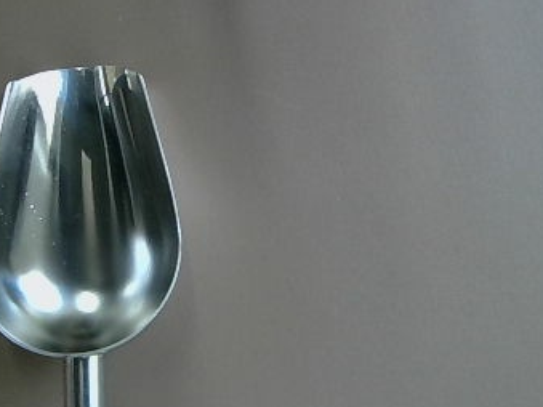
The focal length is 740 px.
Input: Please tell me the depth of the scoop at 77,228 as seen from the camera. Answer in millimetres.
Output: Approximately 350 millimetres.
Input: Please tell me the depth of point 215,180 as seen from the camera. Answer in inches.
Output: It's about 14.9 inches away.
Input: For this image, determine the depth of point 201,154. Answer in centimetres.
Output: 37.9 centimetres from the camera.
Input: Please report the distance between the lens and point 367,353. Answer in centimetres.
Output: Maybe 37.8 centimetres.
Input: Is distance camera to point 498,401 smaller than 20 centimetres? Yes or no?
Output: No
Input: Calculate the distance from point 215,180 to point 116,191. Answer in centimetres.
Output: It comes to 5.3 centimetres.
